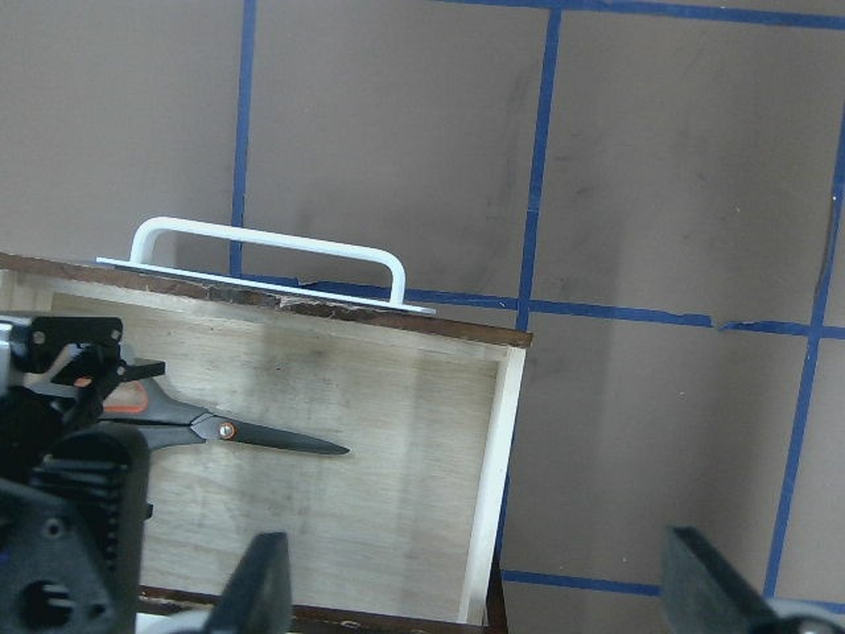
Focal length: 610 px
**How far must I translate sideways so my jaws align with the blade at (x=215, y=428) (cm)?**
14.7 cm to the left

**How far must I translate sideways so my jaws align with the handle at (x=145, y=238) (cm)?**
18.0 cm to the left

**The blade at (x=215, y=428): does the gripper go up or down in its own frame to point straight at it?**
Down

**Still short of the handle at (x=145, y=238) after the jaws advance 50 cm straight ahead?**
No

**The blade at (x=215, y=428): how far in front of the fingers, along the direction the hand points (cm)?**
23.0 cm

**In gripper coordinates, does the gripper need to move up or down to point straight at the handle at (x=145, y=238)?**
Up

